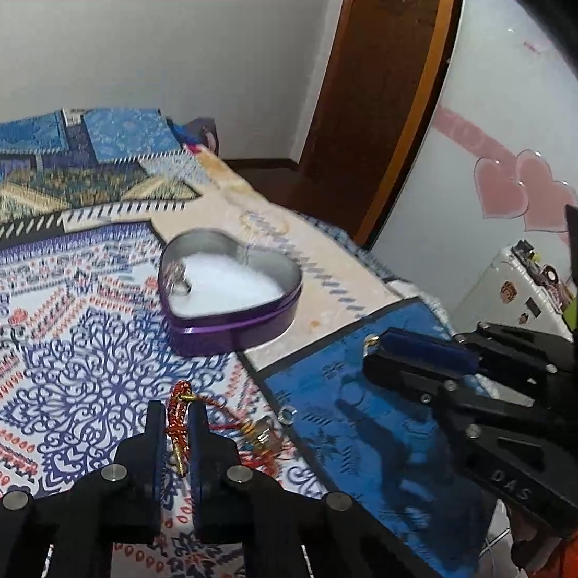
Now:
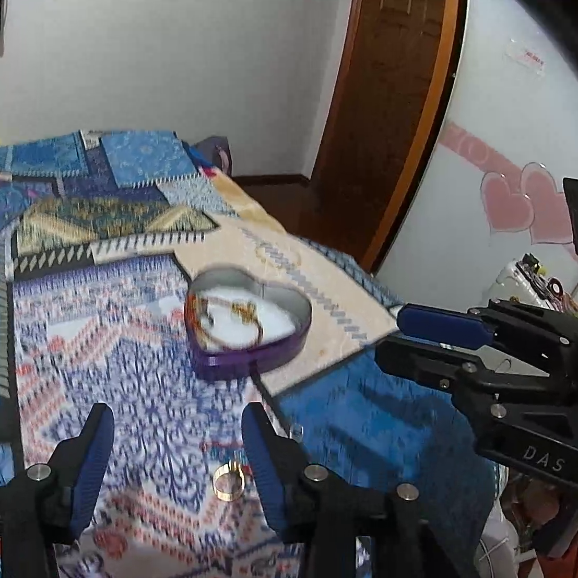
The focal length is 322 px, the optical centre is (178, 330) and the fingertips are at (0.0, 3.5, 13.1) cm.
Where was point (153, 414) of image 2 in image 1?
[121, 393]
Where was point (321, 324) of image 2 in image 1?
[313, 294]
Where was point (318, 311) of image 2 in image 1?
[309, 281]
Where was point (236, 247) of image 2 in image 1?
[218, 215]
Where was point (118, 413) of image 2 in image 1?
[81, 391]
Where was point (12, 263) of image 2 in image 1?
out of view
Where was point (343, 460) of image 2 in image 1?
[343, 445]
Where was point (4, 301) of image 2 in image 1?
out of view
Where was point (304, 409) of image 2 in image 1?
[296, 385]
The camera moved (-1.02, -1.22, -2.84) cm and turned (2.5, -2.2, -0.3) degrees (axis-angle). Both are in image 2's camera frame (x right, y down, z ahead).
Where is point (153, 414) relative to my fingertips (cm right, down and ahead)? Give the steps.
Same point in image 1: (121, 393)
Lens distortion: too large to triangulate
Estimated depth ~ 21.0 cm
Right of the camera ~ -1.7 cm
Down from the camera ~ 5.7 cm
From the fingertips = (right, down, depth) - fingertips = (-1.7, 5.7, 21.0) - (0.0, 3.5, 13.1) = (-1.7, 2.2, 7.9) cm
Would closing now pinch that exact spot? no
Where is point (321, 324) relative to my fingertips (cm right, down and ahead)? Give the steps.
Same point in image 1: (313, 294)
Lens distortion: too large to triangulate
Estimated depth ~ 26.0 cm
Right of the camera ~ 12.4 cm
Down from the camera ~ -0.5 cm
From the fingertips = (right, down, depth) - fingertips = (12.4, -0.5, 26.0) - (0.0, 3.5, 13.1) = (12.4, -4.0, 12.9) cm
Would closing now pinch that exact spot? no
